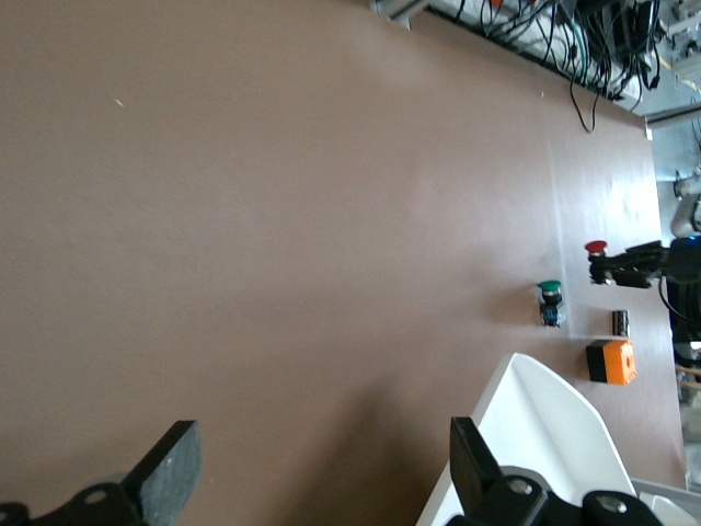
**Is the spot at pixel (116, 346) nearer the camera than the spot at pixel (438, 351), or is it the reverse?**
the spot at pixel (116, 346)

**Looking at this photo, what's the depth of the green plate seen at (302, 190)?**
can't see any green plate

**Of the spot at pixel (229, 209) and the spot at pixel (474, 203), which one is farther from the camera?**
the spot at pixel (474, 203)

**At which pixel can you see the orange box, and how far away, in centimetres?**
(610, 363), 83.1cm

